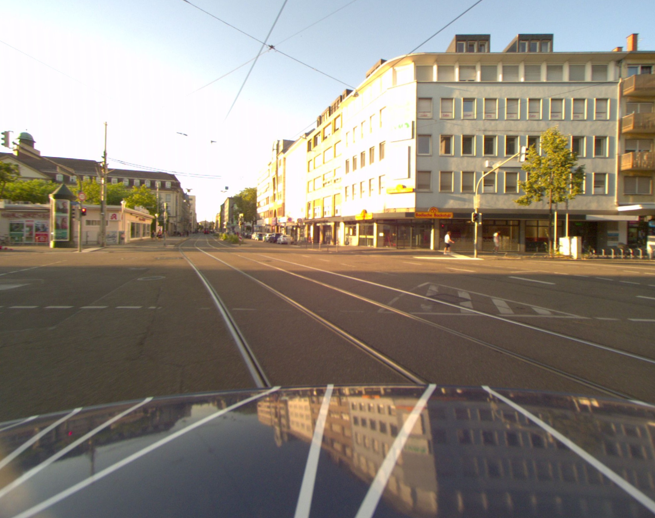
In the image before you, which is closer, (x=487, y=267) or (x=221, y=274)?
(x=221, y=274)

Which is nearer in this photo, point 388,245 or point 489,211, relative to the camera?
point 489,211

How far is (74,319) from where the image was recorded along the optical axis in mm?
5904

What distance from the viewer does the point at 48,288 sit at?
892 cm

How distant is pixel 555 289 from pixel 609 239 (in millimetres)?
22217

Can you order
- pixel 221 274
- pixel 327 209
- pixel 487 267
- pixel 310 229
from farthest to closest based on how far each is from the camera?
pixel 310 229, pixel 327 209, pixel 487 267, pixel 221 274

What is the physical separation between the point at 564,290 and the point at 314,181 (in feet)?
124

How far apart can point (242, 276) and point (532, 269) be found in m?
13.7

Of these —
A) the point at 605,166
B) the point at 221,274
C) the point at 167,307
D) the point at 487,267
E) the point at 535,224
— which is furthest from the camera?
the point at 535,224

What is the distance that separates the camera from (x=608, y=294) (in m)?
8.76

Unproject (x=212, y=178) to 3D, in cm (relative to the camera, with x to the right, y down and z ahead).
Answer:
(-1138, -811, 2964)

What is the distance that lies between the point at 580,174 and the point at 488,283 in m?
16.1

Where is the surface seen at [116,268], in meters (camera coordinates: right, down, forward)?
(-9.00, 0.37, 13.13)

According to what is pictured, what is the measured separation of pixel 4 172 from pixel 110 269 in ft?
146

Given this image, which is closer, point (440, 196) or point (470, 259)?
point (470, 259)

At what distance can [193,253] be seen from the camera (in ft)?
69.1

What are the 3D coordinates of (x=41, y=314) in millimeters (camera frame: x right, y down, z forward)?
(-5694, 1080, 6215)

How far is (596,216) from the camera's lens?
22.8 metres

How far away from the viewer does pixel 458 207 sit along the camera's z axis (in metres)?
24.7

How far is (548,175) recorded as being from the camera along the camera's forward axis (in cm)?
2078

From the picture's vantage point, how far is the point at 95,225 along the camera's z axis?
31209mm

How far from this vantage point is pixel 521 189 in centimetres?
2186

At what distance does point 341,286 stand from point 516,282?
6.40 metres
